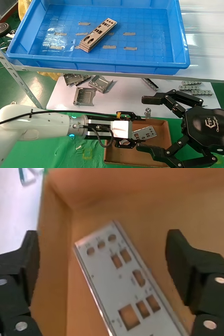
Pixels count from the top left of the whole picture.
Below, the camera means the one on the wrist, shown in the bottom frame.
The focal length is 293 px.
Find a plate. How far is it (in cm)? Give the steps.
Location: (129, 293)
Endpoints: (103, 319), (158, 287)
Span in pixels = sqrt((158 - 103)^2 + (319 - 287)^2) = 64 px
Actual span: about 4.8 cm
Distance = focal length * actual span / span in pixels = 293 * 4.8 / 64 = 22.0 cm
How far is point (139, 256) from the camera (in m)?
0.234
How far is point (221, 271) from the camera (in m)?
0.121
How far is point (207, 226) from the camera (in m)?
0.228
